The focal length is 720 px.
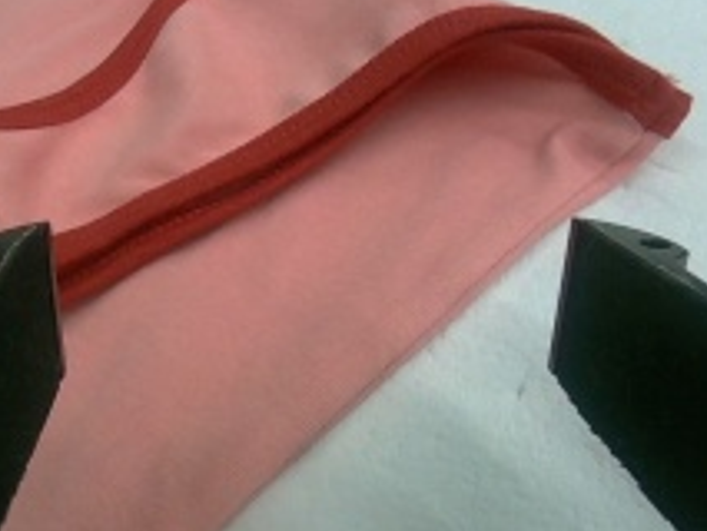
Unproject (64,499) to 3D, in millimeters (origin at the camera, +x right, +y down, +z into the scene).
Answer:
(-50, 40, 118)

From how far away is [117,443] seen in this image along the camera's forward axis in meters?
0.12

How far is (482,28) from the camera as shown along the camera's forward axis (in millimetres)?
166

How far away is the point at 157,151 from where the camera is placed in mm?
175

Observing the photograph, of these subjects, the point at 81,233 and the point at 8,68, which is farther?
the point at 8,68

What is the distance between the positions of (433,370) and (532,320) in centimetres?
2.2

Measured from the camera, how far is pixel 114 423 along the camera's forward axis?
0.418 feet

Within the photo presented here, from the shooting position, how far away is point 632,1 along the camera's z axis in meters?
0.21

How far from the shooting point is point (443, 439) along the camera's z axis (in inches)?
5.01

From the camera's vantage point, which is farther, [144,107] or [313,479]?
[144,107]

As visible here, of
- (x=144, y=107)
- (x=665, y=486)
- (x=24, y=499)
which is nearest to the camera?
(x=665, y=486)

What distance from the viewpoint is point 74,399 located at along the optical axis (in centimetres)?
13.0

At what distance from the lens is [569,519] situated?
118mm

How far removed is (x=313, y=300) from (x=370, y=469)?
37 mm

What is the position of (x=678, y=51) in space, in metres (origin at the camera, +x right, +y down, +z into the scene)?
(0.081, -0.054, 0.198)

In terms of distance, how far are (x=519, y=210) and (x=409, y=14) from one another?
2.63 inches

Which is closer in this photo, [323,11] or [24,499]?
[24,499]

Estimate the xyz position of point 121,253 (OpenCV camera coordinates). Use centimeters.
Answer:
(-5.1, -0.3, 15.1)

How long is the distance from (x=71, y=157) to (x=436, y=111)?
9.2 centimetres

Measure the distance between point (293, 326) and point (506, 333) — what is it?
0.04 meters

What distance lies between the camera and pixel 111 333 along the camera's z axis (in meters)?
0.14

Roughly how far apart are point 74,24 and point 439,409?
0.17m

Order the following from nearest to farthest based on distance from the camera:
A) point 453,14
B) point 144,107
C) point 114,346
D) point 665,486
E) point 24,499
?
point 665,486
point 24,499
point 114,346
point 453,14
point 144,107
